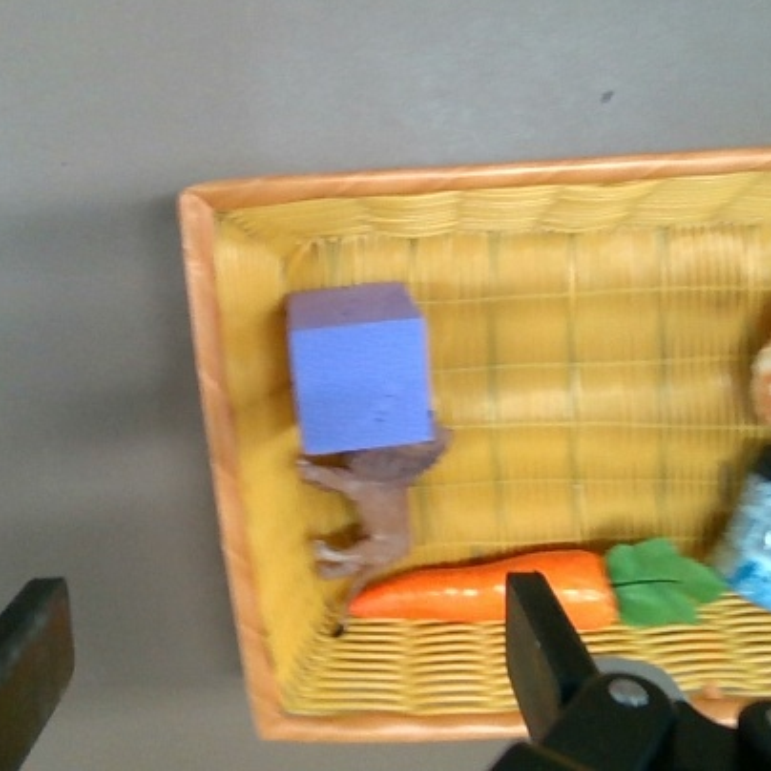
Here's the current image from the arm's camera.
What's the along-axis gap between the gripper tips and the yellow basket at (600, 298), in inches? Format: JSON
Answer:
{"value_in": 9.0}
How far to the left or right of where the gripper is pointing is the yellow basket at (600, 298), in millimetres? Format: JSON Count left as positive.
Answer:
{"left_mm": -149}
